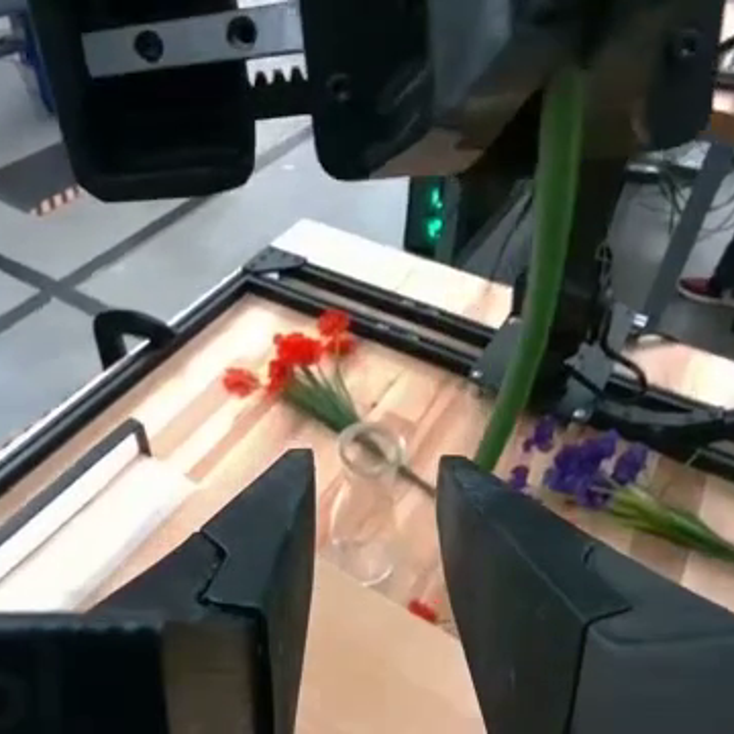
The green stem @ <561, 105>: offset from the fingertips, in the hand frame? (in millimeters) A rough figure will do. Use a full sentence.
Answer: The move that takes the tool tip to the green stem @ <561, 105>, in its own frame, is 20 mm to the right, 59 mm up and 7 mm back.
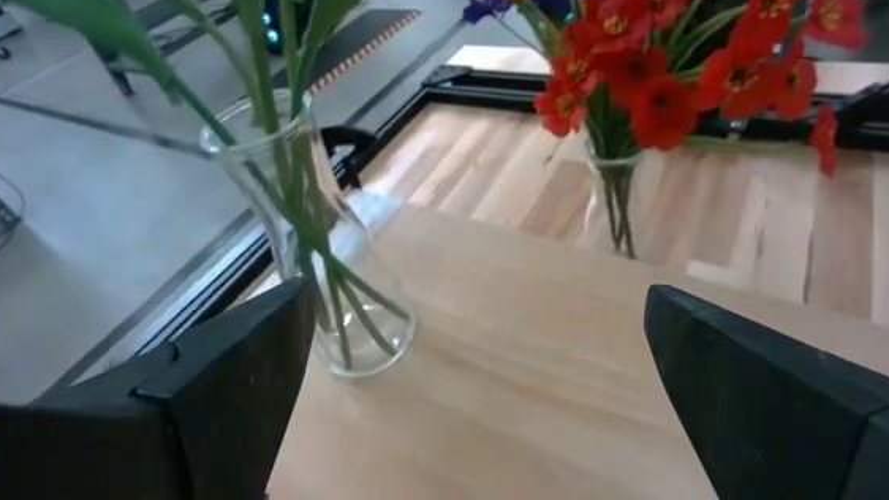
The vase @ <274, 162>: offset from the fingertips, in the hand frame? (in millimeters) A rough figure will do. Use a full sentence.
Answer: The move that takes the tool tip to the vase @ <274, 162>, in its own frame, is 75 mm to the left, 8 mm up and 98 mm forward.
